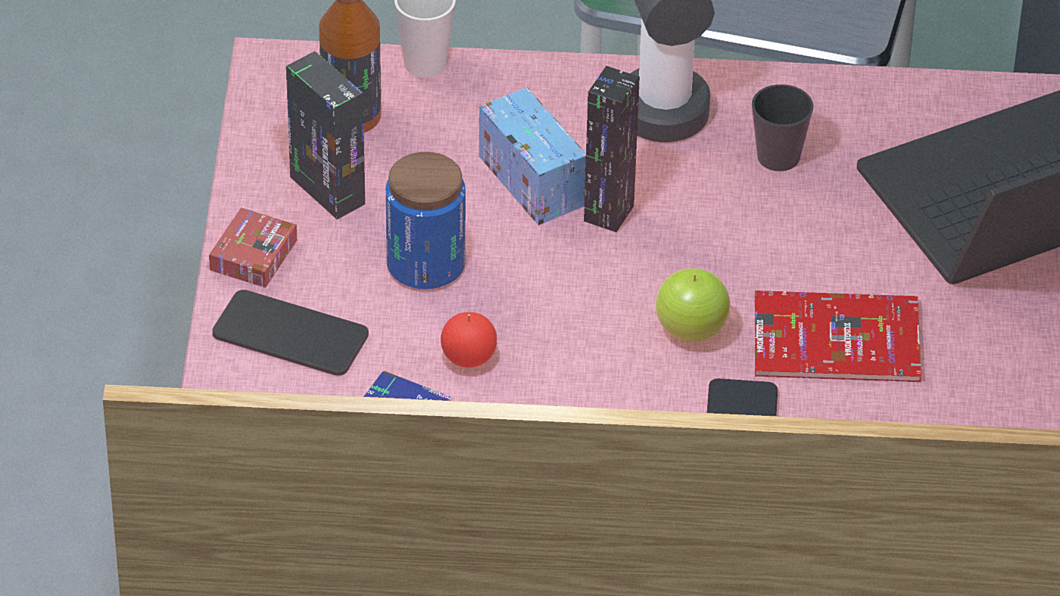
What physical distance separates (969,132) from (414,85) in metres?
0.649

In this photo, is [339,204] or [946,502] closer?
[946,502]

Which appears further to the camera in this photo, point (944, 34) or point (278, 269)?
point (944, 34)

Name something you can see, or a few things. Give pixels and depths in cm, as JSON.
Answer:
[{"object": "box", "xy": [325, 135], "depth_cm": 458.9}, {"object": "book", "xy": [837, 336], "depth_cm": 453.5}]

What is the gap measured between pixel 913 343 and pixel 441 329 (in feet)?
1.704

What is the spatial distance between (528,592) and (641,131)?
84.8 centimetres

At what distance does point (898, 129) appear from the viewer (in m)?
4.784

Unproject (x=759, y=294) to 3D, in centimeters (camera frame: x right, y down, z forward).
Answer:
(25.5, -0.4, 457.9)

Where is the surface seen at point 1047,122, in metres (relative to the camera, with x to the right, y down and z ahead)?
(0.600, -0.203, 4.778)

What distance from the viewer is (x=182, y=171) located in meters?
6.026

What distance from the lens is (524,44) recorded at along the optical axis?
6.231 meters

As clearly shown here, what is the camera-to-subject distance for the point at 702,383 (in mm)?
4495

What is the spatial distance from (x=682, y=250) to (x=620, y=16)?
1006 mm

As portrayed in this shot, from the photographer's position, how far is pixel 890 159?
4732mm

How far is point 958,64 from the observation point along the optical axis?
6.212 m

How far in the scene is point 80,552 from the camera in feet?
18.066

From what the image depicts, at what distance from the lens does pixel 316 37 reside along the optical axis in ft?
20.457

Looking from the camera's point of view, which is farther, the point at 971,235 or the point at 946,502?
the point at 971,235
